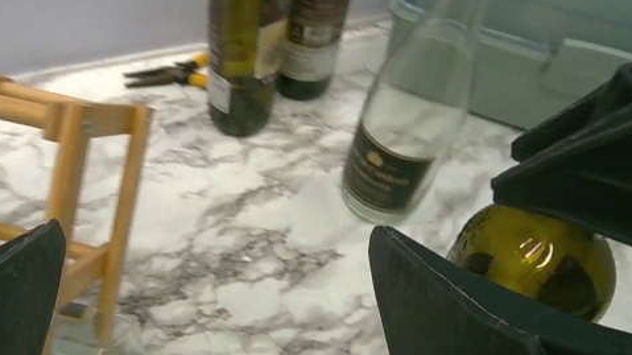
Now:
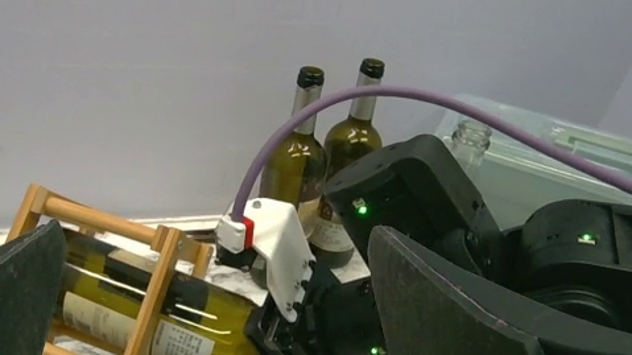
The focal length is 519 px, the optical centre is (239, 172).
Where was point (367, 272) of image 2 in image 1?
[348, 100]
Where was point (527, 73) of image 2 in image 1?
out of view
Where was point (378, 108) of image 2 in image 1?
out of view
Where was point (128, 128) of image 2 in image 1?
out of view
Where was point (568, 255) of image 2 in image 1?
moved
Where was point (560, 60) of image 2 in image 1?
out of view
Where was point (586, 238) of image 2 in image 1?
moved
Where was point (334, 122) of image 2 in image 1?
out of view
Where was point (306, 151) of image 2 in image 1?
out of view
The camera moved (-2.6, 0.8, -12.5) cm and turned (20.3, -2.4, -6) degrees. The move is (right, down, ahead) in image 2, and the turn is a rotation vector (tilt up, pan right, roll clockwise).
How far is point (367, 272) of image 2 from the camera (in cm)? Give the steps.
In image 1: (348, 100)
Lens distortion: small
With the camera's turn undone = (348, 100) rotated by (-20.3, 2.4, 6) degrees = (371, 300)
Shift in y = 300 - 272 = 28 px
Pixels from centre = 300 - 172 = 128 px
Depth = (focal length × move down - pixels from centre × move ahead) / shift = (519 × 0.8 - 128 × (-12.5)) / 28 = (415.2 - (-1600)) / 28 = 2015.2 / 28 = 72.0 cm
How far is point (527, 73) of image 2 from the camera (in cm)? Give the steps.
In image 1: out of view, so can't triangulate
Depth ≈ 81.7 cm
